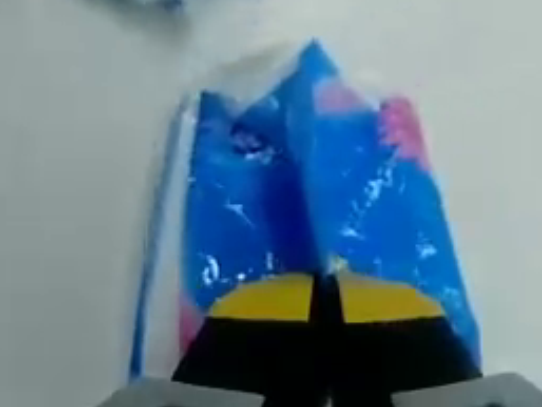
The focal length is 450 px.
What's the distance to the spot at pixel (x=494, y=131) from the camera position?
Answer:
23.6 centimeters.
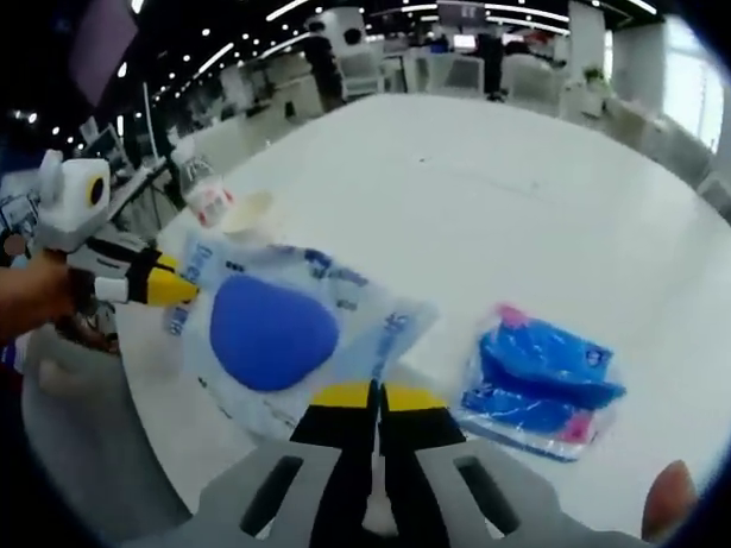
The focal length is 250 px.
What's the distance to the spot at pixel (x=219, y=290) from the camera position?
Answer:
18.5 centimeters.
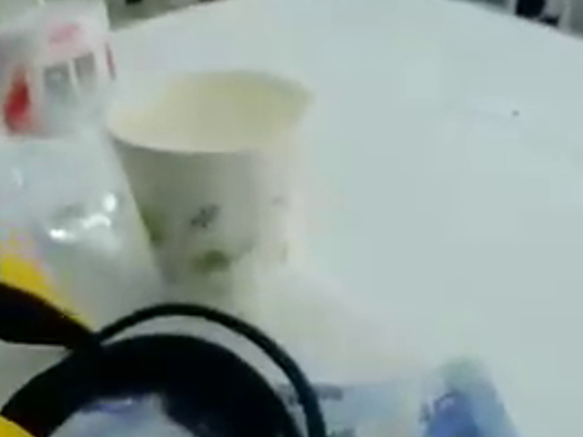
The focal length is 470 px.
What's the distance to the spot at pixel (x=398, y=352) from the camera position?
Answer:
16.8 centimeters.
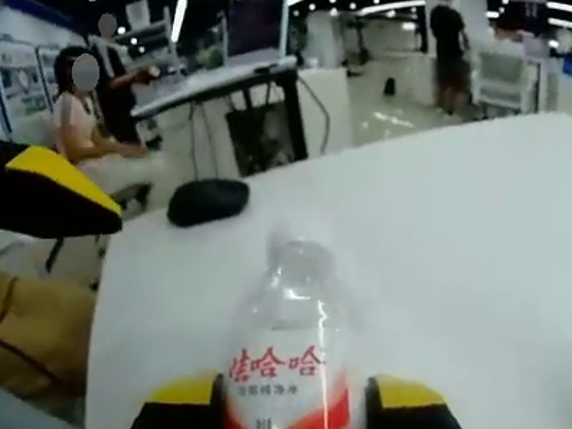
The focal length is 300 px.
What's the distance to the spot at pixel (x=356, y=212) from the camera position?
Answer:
29.4 centimeters.
